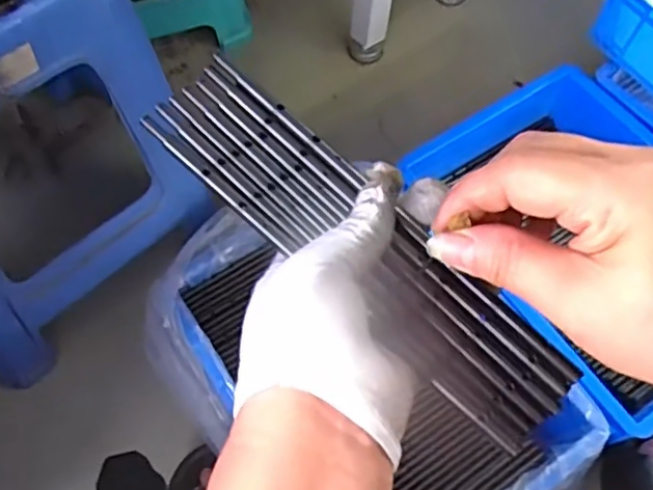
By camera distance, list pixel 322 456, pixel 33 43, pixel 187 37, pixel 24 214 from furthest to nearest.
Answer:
pixel 187 37 > pixel 24 214 > pixel 33 43 > pixel 322 456

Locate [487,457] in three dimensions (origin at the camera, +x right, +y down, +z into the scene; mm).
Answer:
(161, 213, 671)

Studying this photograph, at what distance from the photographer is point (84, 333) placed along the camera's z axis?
79.3 cm

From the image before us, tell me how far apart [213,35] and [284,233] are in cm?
80.2

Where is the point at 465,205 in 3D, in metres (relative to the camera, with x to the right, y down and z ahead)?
(0.054, -0.016, 0.261)

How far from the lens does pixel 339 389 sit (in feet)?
0.781

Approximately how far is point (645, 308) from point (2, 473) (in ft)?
2.378

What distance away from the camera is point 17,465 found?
73.3 cm

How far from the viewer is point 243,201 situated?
30.2cm

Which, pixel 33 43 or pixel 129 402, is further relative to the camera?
pixel 129 402

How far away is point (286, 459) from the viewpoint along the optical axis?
0.738ft

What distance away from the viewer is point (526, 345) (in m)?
0.294

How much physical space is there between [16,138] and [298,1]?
50.5cm

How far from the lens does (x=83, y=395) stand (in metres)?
0.779

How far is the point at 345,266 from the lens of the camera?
26.7 cm

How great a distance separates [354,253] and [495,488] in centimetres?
48.1

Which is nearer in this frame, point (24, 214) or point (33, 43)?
point (33, 43)

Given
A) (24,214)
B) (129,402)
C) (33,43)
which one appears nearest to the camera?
(33,43)

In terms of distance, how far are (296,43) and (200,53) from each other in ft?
0.528

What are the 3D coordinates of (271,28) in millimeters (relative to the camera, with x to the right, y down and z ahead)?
(-91, -359, 1085)

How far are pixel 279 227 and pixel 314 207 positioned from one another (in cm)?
2.0

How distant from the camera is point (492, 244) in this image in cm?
26.0

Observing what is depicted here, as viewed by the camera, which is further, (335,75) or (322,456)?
(335,75)
